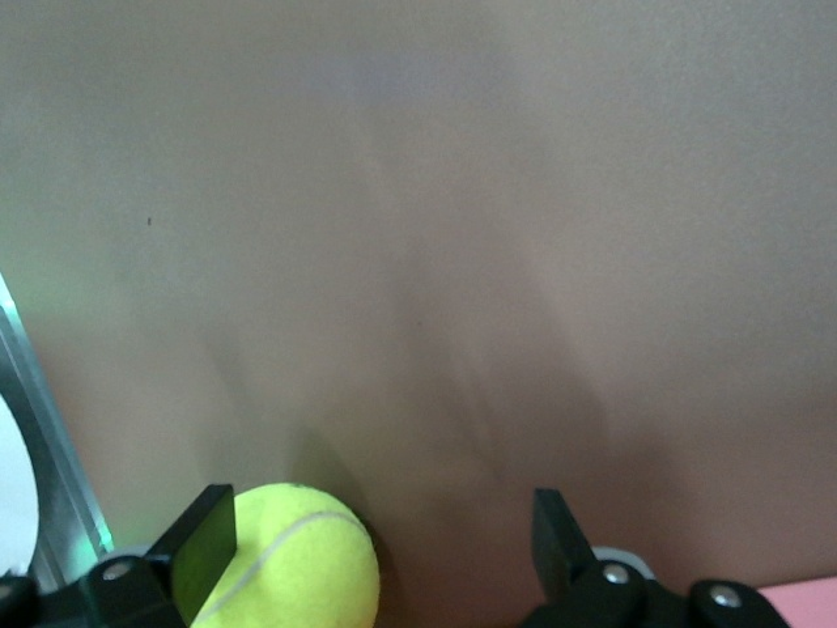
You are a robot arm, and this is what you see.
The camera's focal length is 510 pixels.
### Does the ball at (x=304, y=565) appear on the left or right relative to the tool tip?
Left.

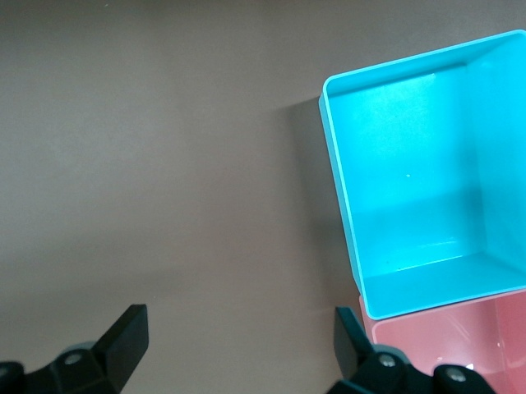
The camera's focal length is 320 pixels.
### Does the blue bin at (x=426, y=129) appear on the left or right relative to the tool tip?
Right.

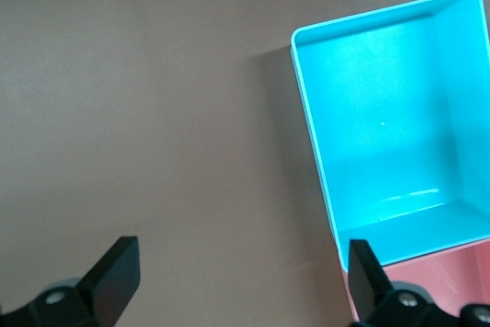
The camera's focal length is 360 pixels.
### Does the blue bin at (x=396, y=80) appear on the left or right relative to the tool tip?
Right.

